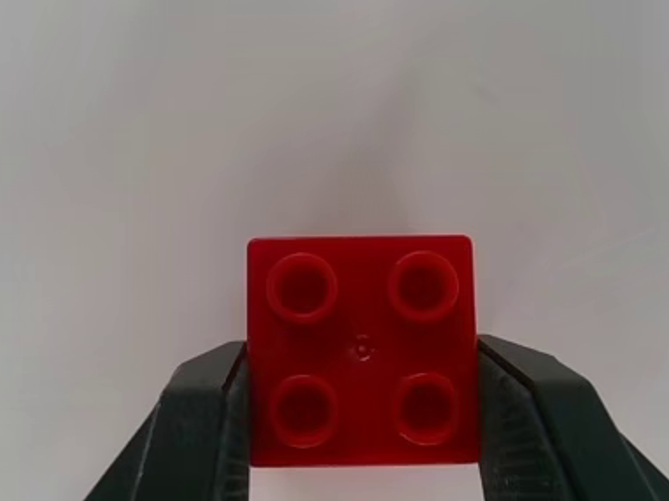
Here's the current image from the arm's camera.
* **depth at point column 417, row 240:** 9.2 cm
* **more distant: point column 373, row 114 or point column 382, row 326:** Point column 373, row 114
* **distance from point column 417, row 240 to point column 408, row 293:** 0.7 cm
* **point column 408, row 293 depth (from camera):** 9.1 cm
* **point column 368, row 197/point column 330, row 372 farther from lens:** Point column 368, row 197
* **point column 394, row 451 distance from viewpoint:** 8.8 cm
